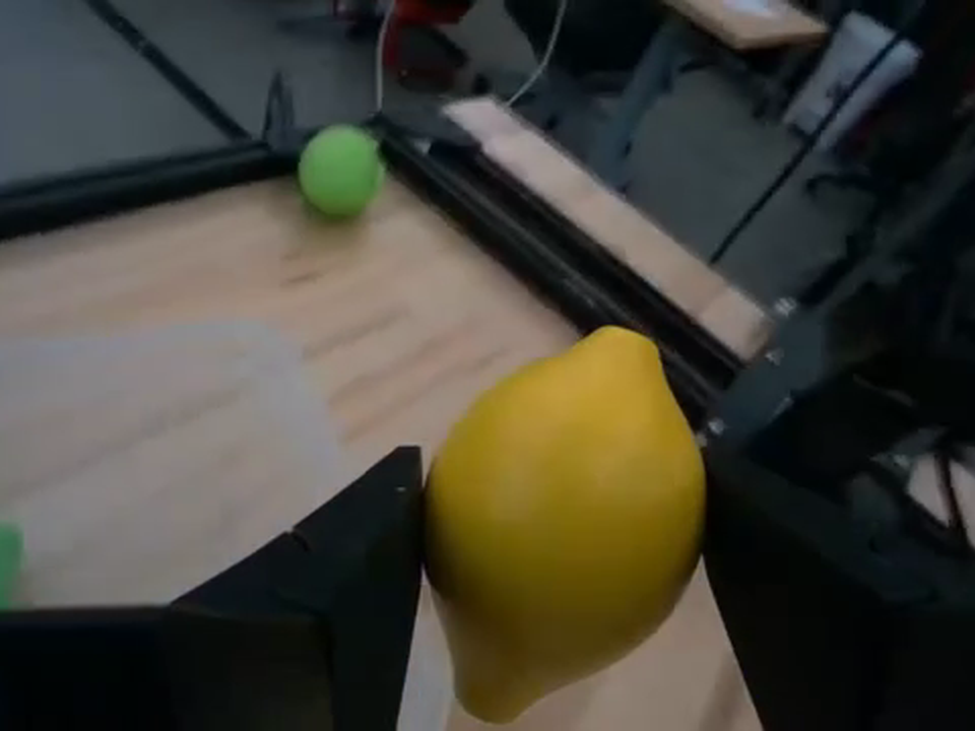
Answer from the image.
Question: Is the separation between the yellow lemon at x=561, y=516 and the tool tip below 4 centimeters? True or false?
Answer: True.

